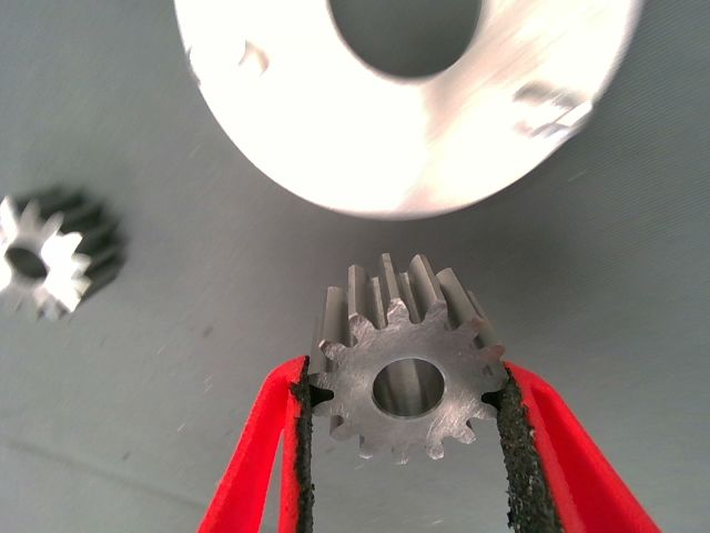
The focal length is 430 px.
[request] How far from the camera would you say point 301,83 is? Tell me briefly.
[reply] Somewhere near 5.3 inches.
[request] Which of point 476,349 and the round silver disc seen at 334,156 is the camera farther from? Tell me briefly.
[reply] I'd go with the round silver disc seen at 334,156.
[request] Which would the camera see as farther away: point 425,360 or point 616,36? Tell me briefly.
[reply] That would be point 616,36.
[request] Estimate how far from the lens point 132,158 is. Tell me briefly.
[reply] Looks like 5.9 inches.
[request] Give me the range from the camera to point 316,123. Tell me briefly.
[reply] 5.5 inches.
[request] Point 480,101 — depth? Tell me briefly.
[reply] I'd say 5.3 inches.
